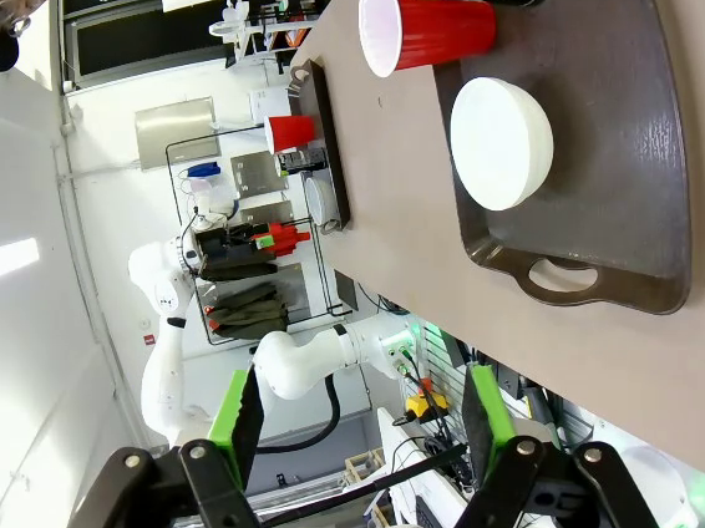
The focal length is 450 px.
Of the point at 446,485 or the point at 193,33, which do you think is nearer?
the point at 446,485

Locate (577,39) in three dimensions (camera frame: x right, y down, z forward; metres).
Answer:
(0.173, -0.172, 0.288)

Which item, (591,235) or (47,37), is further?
(47,37)

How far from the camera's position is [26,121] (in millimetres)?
2922

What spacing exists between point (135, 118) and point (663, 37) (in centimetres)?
448.0

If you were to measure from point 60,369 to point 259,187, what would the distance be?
8.026 feet

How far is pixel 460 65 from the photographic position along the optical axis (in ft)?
1.462

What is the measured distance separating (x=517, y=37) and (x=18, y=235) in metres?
3.516

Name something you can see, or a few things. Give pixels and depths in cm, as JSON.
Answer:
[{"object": "tray", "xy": [629, 101], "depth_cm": 26.2}]

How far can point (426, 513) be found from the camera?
3.962ft

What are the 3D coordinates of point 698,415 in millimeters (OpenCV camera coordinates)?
(257, 114, 253)

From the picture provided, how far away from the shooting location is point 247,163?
13.699ft

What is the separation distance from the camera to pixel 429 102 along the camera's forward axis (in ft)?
1.766

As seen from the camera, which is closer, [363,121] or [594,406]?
[594,406]

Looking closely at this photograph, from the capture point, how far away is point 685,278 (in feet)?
0.756

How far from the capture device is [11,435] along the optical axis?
2109 mm

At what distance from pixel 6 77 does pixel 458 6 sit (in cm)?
377.8

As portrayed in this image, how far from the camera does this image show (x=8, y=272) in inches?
98.35
